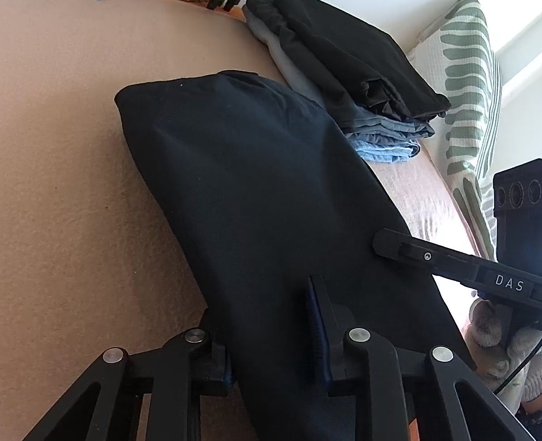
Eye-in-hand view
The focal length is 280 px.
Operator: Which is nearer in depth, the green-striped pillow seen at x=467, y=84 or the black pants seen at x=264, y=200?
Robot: black pants
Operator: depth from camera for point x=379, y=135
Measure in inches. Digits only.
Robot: 10.9
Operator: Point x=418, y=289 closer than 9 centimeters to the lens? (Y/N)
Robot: N
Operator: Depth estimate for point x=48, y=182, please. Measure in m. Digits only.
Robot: 0.106
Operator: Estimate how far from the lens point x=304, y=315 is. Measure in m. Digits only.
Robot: 0.116
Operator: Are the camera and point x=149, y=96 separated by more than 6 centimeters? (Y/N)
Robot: Y
